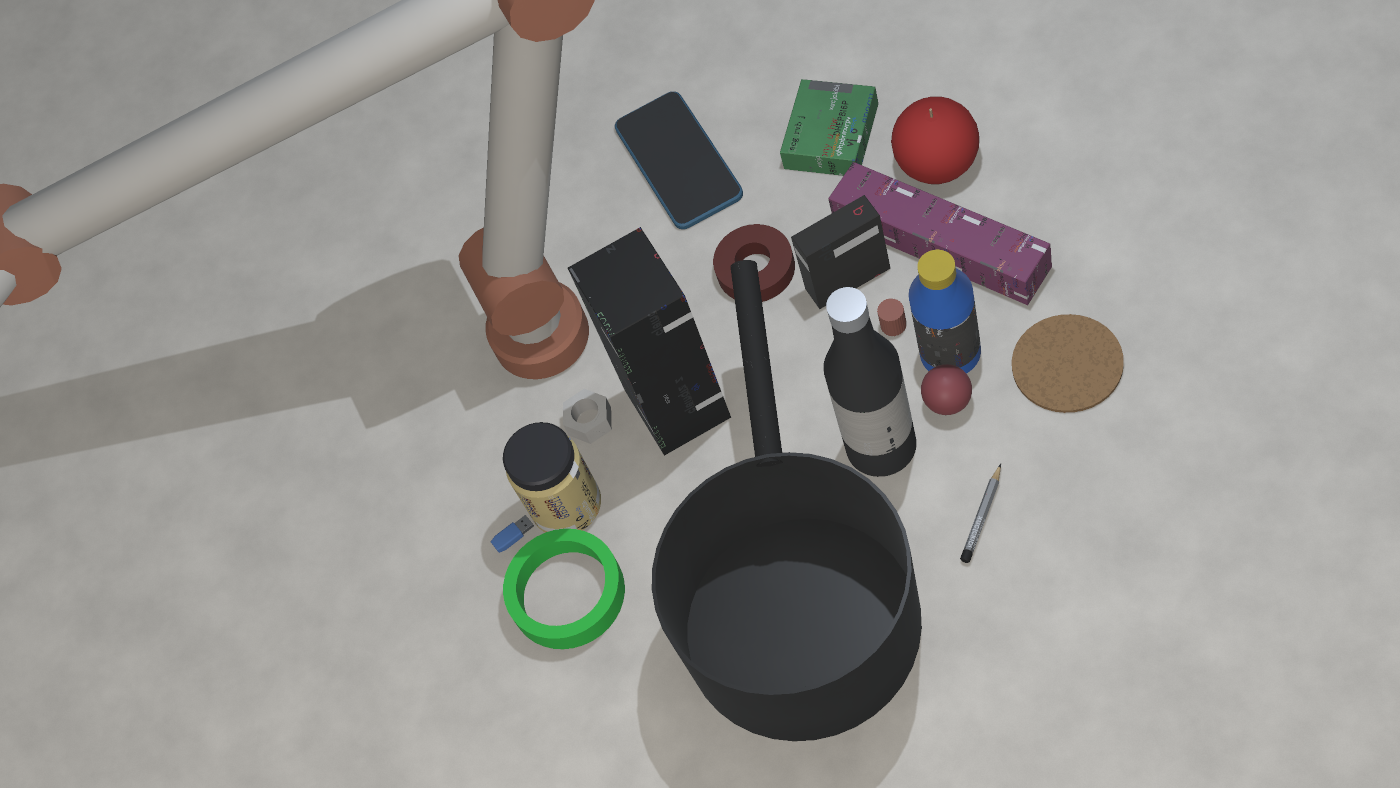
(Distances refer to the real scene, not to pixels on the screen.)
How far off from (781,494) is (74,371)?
713 millimetres

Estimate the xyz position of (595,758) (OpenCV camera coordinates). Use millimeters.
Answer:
(-84, 292, 1593)

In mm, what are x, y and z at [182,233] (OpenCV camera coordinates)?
(-502, -156, 1931)

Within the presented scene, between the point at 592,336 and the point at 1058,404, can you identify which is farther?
the point at 592,336

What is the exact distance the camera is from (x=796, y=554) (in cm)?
164.0

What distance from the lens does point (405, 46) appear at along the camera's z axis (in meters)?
1.455

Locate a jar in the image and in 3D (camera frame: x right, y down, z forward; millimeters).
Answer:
(551, 478), at (-120, 68, 1605)

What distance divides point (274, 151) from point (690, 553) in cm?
65.4

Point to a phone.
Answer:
(678,160)

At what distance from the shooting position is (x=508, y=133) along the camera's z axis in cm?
153.3

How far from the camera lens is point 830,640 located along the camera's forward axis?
1.598 metres

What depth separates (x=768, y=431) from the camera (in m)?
1.570

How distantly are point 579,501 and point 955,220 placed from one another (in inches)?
16.01

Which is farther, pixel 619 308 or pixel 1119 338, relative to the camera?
pixel 1119 338

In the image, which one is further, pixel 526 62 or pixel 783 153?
pixel 783 153

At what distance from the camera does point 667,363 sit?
5.258 feet

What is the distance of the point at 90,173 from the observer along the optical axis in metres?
1.564

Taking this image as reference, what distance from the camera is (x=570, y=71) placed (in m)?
1.935

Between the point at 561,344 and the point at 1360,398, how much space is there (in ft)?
2.202
